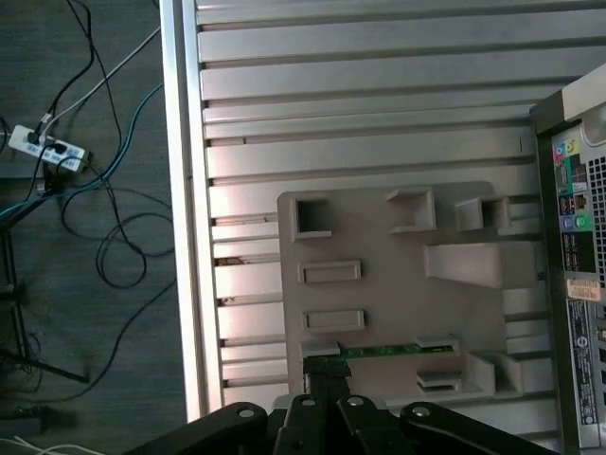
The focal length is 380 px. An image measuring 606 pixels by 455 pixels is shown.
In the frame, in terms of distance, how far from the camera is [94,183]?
118.5 cm

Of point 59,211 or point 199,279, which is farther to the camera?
point 59,211

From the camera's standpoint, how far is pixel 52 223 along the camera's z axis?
117.5 centimetres

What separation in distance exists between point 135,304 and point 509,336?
109.2 centimetres

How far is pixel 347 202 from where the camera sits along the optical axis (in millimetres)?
367

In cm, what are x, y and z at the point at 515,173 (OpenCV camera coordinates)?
(21.8, -6.0, 37.9)

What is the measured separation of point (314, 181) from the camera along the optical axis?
0.375 meters

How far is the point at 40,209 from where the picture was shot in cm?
117.5

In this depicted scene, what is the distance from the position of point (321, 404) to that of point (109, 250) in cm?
122.8

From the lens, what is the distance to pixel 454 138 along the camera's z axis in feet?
1.244

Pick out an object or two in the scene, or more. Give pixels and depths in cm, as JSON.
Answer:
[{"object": "grey holder", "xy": [379, 228], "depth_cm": 36.7}, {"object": "power strip", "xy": [43, 146], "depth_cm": 115.3}, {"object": "green memory stick", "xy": [393, 350], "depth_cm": 35.3}]

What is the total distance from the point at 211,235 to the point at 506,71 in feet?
1.129

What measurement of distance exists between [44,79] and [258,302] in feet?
4.172

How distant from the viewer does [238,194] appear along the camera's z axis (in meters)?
0.373

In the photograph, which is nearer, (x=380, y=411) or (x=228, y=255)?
(x=380, y=411)

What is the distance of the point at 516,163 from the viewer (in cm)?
38.1

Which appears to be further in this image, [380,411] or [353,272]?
[353,272]

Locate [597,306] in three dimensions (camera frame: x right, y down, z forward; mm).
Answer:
(277, 69, 346)
